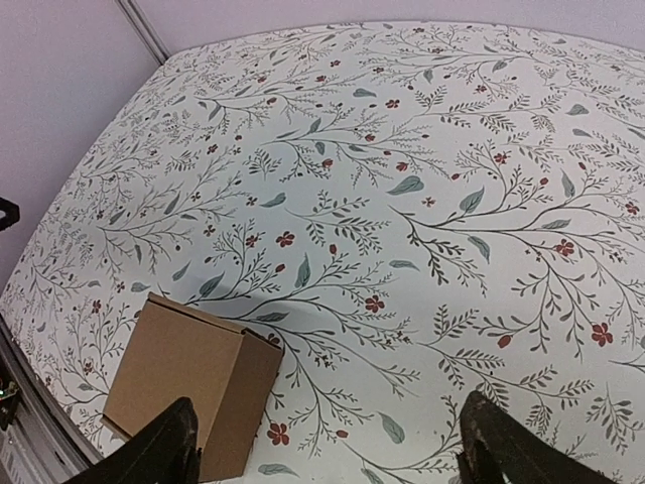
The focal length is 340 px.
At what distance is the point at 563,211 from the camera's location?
0.244 m

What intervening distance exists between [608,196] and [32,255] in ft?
2.704

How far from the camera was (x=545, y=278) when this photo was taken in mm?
224

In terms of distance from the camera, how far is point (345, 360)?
0.793 ft

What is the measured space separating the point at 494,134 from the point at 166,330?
0.343 metres

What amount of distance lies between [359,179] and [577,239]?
20.7 centimetres

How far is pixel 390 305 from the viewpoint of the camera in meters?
0.254

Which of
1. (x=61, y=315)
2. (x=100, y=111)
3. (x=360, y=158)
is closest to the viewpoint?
(x=360, y=158)

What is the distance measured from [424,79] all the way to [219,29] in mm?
503

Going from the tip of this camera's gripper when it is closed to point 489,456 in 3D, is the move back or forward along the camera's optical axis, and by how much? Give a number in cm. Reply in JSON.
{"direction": "back", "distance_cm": 1.8}

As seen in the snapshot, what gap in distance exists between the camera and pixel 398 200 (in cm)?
29.9

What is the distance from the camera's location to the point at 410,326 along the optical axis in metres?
0.241

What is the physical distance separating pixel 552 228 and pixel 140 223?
0.451 m

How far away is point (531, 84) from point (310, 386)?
1.310 feet

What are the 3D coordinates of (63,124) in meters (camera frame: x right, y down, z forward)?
(-0.556, -0.247, 0.561)

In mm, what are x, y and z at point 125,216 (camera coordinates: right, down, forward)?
(-272, -32, 417)

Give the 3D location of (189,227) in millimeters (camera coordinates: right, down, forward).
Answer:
(-149, -14, 363)

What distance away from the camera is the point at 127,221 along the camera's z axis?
41.0 cm

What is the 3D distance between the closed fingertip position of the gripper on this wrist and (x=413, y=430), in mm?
145

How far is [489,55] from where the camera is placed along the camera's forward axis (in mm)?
373

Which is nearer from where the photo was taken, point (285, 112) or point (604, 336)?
point (604, 336)

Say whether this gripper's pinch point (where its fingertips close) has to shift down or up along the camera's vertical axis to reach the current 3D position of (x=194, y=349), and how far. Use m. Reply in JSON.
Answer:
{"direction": "down", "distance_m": 0.021}

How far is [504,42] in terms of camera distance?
382 millimetres

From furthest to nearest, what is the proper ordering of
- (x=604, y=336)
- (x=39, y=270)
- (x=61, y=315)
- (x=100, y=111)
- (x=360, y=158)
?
(x=100, y=111) → (x=39, y=270) → (x=61, y=315) → (x=360, y=158) → (x=604, y=336)

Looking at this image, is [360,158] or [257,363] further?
[360,158]

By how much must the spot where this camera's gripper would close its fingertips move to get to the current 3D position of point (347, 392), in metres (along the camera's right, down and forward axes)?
(0.015, 0.056, 0.136)
